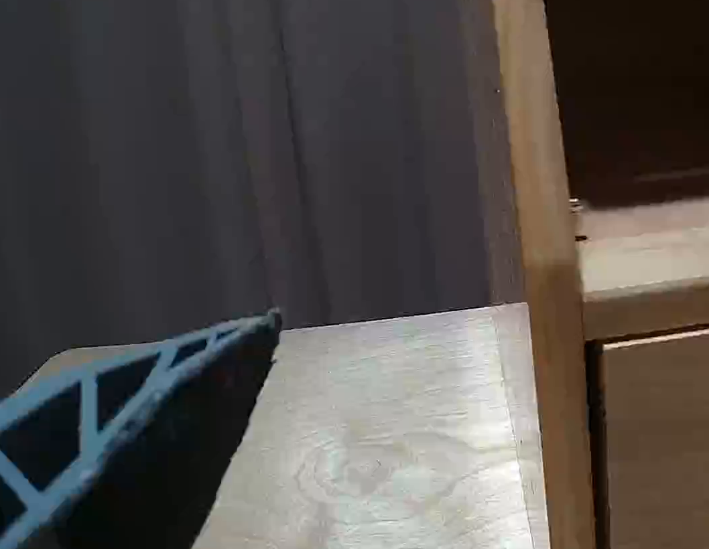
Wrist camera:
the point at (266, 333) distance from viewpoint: 10.6 cm
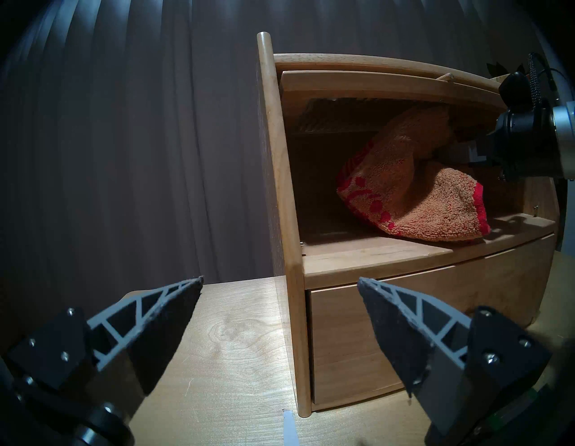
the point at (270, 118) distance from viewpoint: 17.1 cm
